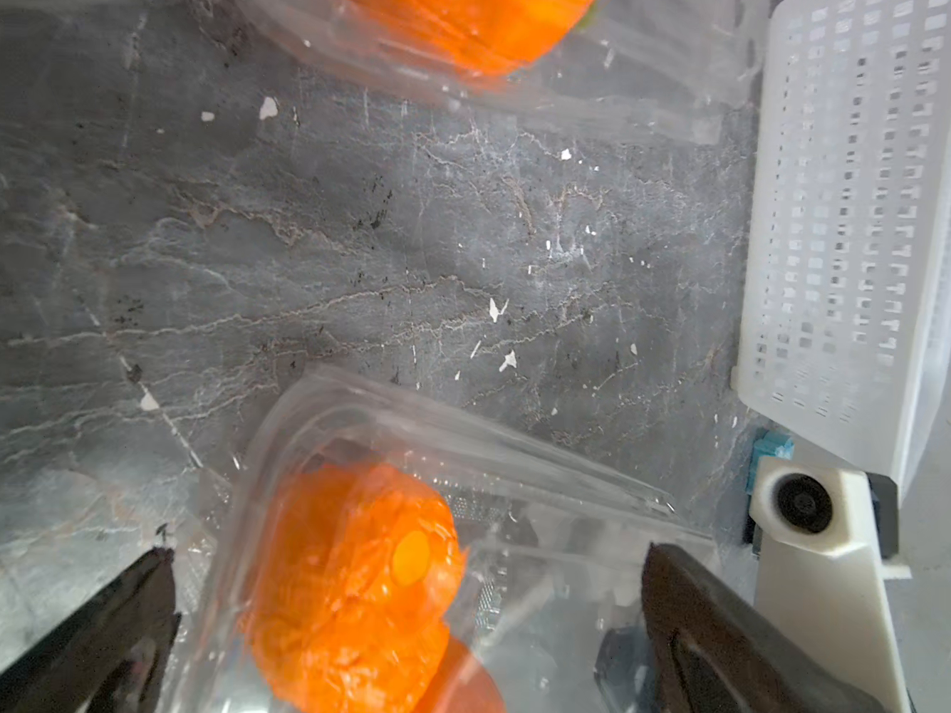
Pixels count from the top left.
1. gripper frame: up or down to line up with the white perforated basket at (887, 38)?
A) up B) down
A)
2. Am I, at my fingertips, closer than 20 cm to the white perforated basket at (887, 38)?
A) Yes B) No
B)
